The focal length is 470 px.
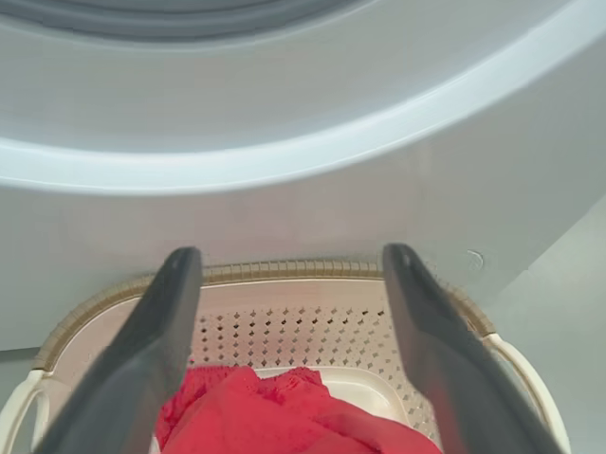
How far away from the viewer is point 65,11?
0.17 m

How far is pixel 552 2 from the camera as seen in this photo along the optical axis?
18.7 centimetres

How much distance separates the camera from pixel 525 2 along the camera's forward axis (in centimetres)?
18.8

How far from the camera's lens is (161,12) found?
0.580 ft

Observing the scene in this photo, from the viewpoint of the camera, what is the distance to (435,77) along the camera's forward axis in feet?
0.69

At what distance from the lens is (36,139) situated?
0.20m

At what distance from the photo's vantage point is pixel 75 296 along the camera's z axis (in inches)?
11.22

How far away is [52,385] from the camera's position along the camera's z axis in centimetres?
24.0
